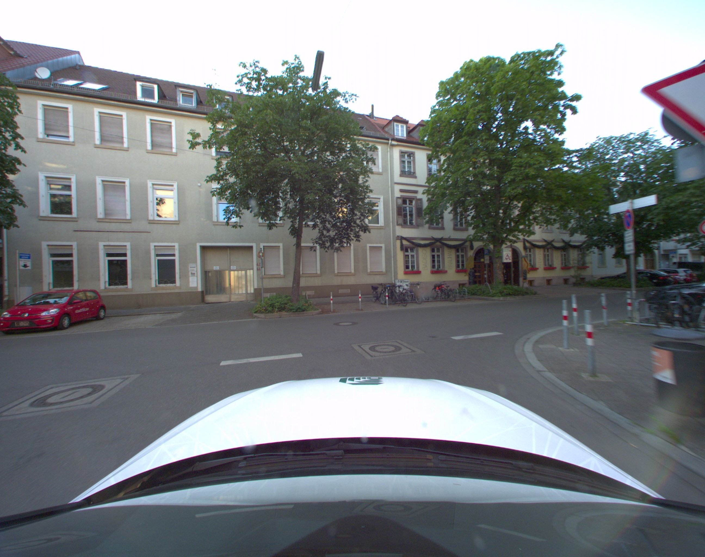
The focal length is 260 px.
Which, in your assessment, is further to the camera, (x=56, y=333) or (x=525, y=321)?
(x=56, y=333)

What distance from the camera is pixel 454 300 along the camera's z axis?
1544 cm

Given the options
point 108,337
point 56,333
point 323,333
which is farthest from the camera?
point 56,333

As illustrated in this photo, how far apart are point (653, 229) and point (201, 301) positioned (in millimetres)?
31773

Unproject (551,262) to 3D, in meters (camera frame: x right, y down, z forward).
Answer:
(19.16, -1.37, 26.06)

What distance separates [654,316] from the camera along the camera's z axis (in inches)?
228

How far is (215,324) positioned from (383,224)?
1395cm

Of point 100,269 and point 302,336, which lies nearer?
point 302,336

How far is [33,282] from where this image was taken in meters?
14.0

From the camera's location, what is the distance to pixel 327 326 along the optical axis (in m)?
8.44

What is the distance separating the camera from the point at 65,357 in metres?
5.72

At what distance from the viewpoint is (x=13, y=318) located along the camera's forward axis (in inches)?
361

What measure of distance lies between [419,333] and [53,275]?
1980 centimetres

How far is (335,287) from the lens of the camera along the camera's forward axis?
750 inches

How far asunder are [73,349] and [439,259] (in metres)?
21.5

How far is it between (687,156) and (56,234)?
74.8 feet

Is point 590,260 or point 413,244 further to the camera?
point 590,260

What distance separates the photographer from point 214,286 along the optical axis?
56.3 feet

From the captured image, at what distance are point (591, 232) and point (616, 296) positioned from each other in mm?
11395

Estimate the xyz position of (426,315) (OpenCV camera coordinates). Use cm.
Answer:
(264, 144, 1003)

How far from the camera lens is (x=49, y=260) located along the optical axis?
14.3 meters

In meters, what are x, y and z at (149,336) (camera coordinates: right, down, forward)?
(-6.16, 1.74, 7.83)

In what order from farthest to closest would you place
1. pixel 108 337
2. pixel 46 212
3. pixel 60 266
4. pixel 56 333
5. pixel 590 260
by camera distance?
pixel 590 260
pixel 60 266
pixel 46 212
pixel 56 333
pixel 108 337
